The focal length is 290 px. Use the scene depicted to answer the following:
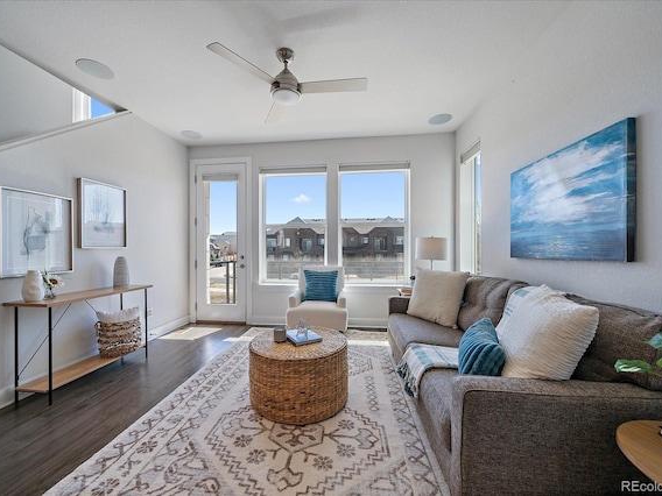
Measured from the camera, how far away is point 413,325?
255cm

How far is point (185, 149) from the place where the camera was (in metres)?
4.35

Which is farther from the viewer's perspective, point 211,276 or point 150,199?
point 211,276

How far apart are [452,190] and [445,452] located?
3421 millimetres

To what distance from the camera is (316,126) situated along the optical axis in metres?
3.70

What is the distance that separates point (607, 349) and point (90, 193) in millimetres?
4010

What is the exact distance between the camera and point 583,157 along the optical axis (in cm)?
172

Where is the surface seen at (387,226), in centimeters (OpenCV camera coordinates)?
(81, -31, 426)

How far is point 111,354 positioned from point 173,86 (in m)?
2.61

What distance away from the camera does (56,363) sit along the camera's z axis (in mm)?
2456

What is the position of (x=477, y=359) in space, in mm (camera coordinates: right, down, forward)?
(716, 549, 1445)

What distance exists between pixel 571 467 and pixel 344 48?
274 centimetres

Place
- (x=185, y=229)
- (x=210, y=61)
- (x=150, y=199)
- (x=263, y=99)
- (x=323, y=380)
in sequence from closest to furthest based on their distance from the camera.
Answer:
(x=323, y=380), (x=210, y=61), (x=263, y=99), (x=150, y=199), (x=185, y=229)

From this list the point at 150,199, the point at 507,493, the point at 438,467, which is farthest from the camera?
the point at 150,199

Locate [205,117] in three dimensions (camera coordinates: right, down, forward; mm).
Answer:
(-1493, -1552, 3391)

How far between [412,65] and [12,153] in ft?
10.6

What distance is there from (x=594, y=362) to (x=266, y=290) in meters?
3.66

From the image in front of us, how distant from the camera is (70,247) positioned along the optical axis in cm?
261

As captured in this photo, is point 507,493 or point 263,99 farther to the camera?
point 263,99

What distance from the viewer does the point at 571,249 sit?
182cm

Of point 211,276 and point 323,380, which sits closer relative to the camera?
point 323,380

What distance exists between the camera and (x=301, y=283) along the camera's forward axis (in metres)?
3.98

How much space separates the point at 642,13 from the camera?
142 centimetres
